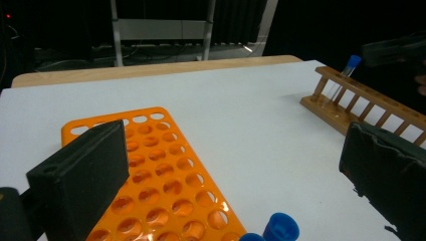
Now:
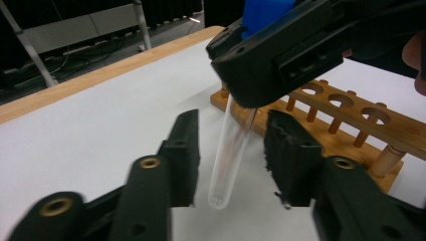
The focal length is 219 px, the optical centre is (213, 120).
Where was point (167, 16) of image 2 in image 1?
[225, 39]
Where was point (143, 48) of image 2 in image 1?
[199, 59]
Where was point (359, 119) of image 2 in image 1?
[423, 123]
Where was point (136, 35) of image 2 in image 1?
[194, 47]
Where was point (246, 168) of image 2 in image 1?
[329, 144]
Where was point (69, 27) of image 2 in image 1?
[151, 26]
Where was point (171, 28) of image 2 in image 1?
[225, 50]
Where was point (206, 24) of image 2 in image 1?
[263, 54]
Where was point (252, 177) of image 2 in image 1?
[334, 150]
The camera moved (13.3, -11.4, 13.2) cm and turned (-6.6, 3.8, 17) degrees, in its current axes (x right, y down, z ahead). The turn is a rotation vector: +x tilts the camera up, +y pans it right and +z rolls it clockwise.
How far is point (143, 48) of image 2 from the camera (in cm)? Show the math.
Match in image 1: (199, 59)
Lens distortion: small
Corrected for the turn = (199, 59) rotated by (6.6, -3.8, -17) degrees = (162, 40)
Shift in x = 162 - 143 = 19 px
Pixels from centre = 162 - 213 = -51 px
Depth = (focal length · move right - pixels from centre · move ahead) / shift = (219 · 13.3 - (-51) · 13.2) / 19 = (2912.7 - (-673.2)) / 19 = 3585.9 / 19 = 188.7 cm
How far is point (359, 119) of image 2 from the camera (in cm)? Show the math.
Match in image 1: (423, 123)
Lens distortion: small
Corrected for the turn = (423, 123) rotated by (6.6, -3.8, -17) degrees = (389, 41)
Shift in y = 41 - 119 = -78 px
Pixels from centre = 41 - 120 = -79 px
Depth = (focal length · move down - pixels from centre · move ahead) / shift = (219 · (-11.4) - (-79) · 13.2) / (-78) = (-2496.6 - (-1042.8)) / (-78) = -1453.8 / (-78) = 18.6 cm
